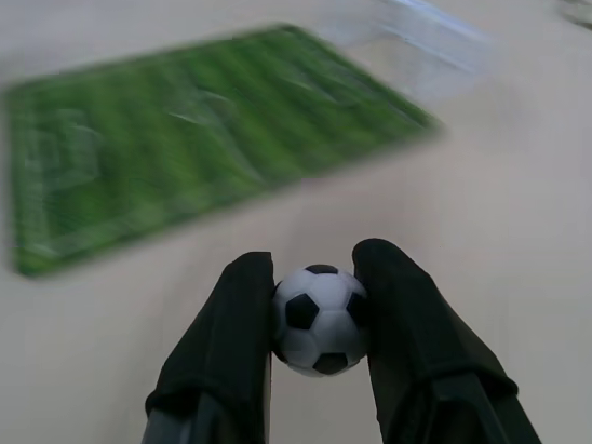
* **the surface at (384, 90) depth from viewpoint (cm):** 31.2
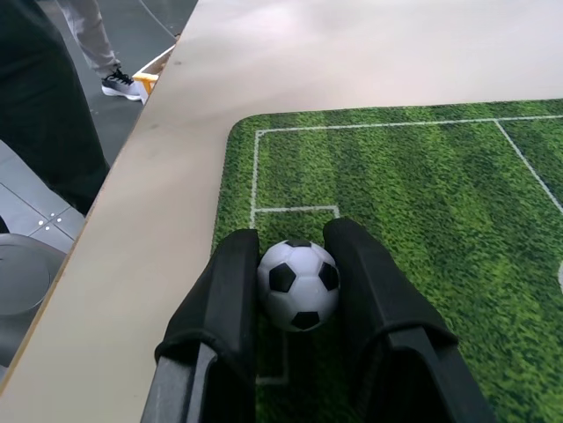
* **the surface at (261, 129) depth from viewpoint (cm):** 15.7
